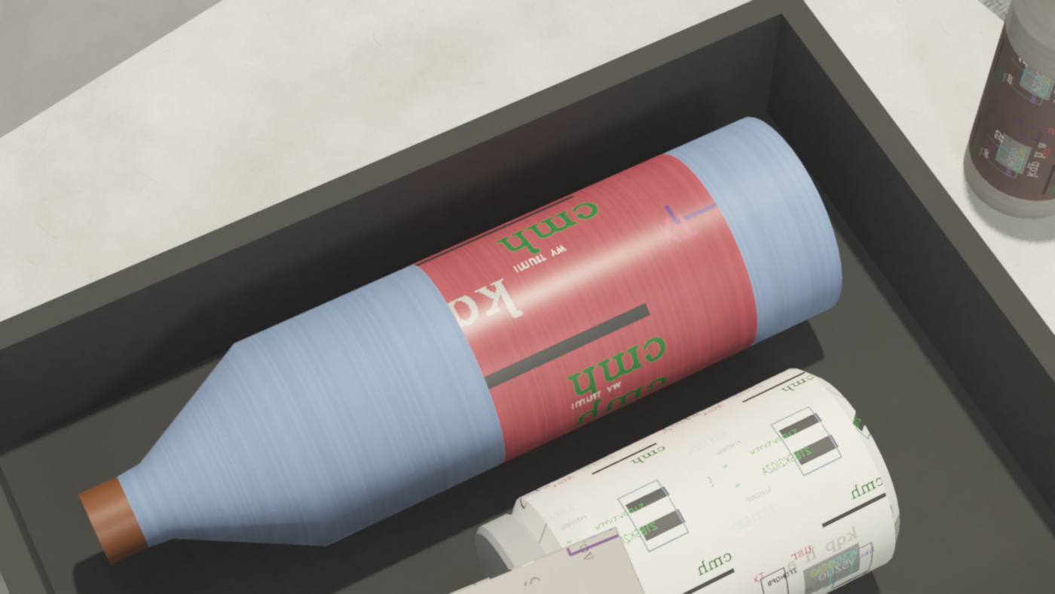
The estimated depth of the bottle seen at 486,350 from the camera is 78.7 centimetres.
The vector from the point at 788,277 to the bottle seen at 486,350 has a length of 12.9 centimetres.
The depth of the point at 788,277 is 82.2 centimetres.
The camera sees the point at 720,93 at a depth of 91.1 centimetres.
